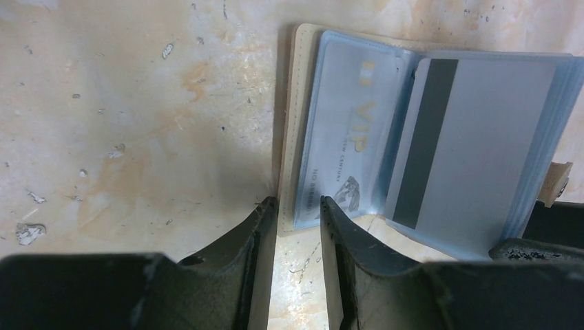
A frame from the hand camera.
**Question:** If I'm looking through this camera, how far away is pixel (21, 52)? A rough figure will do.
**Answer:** About 0.09 m

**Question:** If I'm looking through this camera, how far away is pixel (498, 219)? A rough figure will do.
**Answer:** About 0.13 m

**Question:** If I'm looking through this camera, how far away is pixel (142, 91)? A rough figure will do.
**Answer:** About 0.11 m

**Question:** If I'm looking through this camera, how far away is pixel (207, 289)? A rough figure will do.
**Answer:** About 0.05 m

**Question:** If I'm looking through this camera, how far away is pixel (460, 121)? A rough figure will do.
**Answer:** About 0.14 m

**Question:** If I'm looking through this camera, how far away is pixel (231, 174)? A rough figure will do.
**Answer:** About 0.14 m

